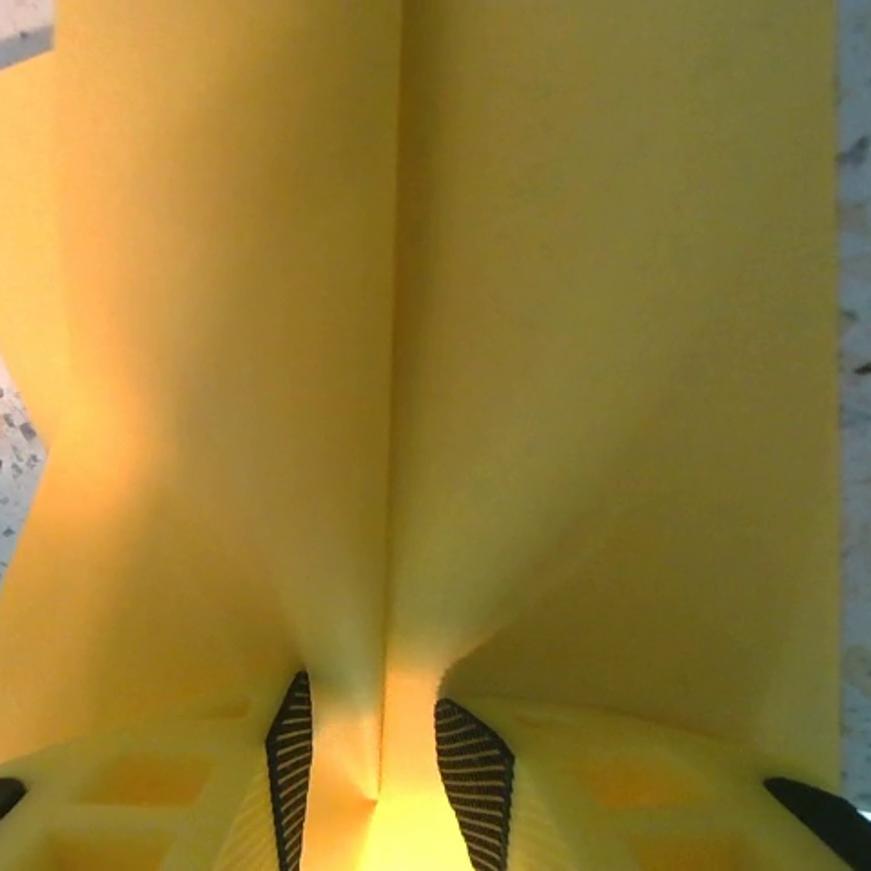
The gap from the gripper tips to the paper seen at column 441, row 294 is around 6 centimeters.
